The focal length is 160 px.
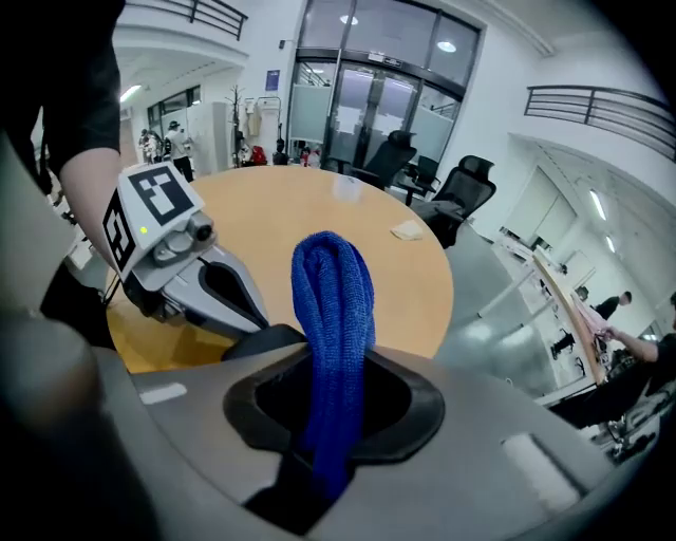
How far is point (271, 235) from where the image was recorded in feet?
1.158

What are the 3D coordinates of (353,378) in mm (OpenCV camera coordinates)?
(8, 64, 76)

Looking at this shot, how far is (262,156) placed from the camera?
2.892m

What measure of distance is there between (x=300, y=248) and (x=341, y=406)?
0.346 ft

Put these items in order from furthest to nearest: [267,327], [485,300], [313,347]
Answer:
[485,300] > [267,327] > [313,347]

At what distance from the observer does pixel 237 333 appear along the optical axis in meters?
0.129

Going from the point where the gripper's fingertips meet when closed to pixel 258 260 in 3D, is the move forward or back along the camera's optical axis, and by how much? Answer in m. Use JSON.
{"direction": "forward", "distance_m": 0.186}

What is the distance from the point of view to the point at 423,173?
2876 millimetres

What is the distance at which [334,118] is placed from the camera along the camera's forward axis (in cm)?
266.9

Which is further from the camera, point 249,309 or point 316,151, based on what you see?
point 316,151

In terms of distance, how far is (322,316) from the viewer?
0.312ft

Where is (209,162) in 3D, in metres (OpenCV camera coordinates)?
(-2.764, -2.169, 2.519)

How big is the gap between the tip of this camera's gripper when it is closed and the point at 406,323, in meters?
0.200

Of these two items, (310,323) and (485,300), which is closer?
(310,323)

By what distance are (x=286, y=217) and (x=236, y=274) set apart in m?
0.293

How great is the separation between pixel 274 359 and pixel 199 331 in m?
0.204

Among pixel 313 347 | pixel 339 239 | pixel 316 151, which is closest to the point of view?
pixel 313 347

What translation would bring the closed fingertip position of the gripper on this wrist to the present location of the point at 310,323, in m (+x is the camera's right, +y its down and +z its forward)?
(-0.011, -0.015, -0.011)

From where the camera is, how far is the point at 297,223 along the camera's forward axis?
40.4cm

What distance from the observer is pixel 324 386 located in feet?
0.260

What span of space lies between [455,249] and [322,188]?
2.375 metres

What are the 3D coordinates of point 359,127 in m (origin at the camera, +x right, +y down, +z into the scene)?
(0.444, -2.829, 2.712)

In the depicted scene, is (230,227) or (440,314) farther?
(230,227)

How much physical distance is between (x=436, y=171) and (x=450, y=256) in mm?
2128

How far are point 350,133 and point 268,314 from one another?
3.866 m

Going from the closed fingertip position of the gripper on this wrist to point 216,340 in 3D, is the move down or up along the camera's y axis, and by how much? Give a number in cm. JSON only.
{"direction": "down", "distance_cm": 5.4}

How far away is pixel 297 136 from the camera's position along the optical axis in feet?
9.837
